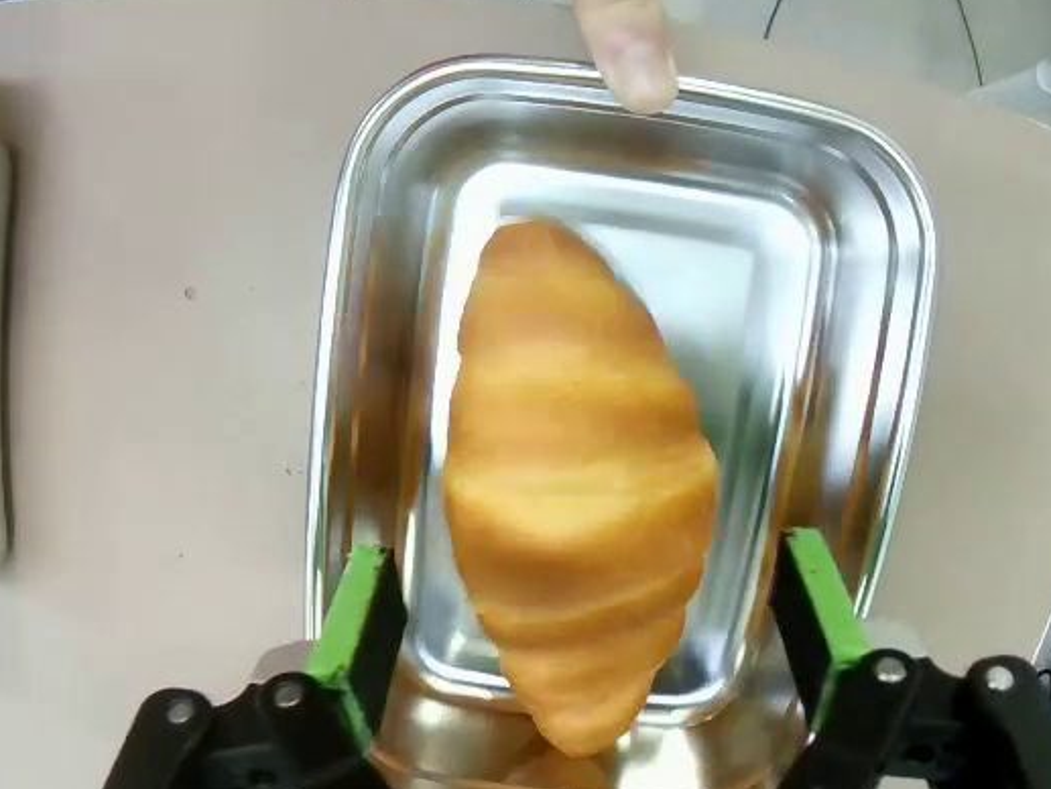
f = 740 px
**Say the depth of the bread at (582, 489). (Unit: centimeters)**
15.4 centimeters

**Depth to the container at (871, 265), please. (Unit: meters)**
0.162 meters

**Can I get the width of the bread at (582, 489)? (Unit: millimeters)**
63 millimeters

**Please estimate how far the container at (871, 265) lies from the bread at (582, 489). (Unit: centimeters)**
8.6 centimeters

